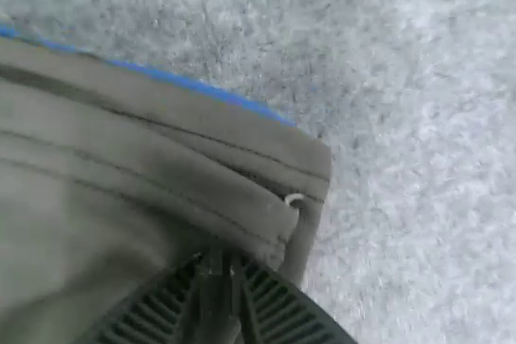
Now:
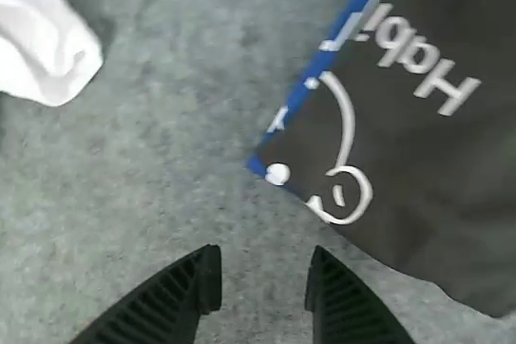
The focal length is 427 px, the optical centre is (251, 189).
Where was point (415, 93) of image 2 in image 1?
out of view
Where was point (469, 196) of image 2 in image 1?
out of view
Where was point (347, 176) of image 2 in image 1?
out of view
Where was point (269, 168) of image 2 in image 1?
out of view
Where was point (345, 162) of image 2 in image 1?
out of view
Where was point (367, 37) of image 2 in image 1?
out of view
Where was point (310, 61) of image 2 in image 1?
out of view
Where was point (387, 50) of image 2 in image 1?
out of view
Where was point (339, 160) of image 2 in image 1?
out of view
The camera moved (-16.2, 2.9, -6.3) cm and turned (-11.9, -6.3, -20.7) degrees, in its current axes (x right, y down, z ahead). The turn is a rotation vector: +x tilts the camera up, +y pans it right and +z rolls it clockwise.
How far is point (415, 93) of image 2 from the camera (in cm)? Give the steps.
In image 1: out of view, so can't triangulate
Estimated depth ≈ 18.8 cm
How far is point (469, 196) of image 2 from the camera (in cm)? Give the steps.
In image 1: out of view, so can't triangulate
Estimated depth ≈ 20.1 cm
